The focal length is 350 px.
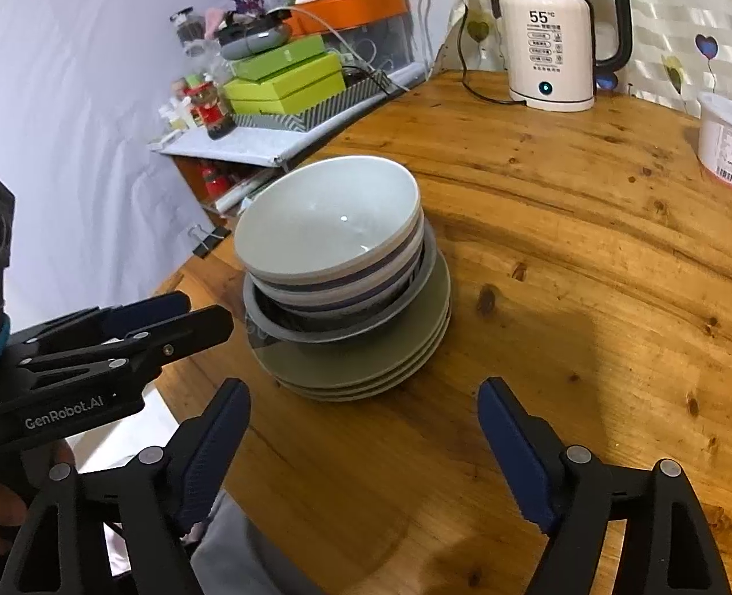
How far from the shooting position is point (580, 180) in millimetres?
300

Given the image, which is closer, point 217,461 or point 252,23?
point 217,461

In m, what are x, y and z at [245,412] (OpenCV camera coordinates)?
(-0.040, 0.038, 0.108)

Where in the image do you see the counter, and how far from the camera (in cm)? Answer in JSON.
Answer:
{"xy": [620, 300], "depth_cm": 21.0}

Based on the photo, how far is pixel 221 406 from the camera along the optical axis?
0.312 ft

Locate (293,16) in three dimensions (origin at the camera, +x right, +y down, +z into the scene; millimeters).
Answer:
(-155, -602, 568)

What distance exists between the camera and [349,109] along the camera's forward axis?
0.583 meters

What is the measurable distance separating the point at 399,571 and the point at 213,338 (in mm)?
157

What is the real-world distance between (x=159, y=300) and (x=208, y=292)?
0.155 m

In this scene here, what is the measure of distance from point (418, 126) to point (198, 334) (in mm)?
429

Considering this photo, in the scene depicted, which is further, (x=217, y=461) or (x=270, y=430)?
(x=270, y=430)

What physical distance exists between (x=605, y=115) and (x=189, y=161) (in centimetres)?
112.4

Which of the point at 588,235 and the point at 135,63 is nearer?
the point at 588,235

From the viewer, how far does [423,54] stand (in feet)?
2.269

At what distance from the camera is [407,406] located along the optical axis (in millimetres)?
212

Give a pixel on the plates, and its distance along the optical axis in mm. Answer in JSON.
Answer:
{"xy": [362, 373], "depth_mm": 196}

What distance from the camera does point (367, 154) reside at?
43.3 centimetres

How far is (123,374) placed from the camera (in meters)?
0.096

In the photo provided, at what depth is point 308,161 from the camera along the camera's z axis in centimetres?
46.5
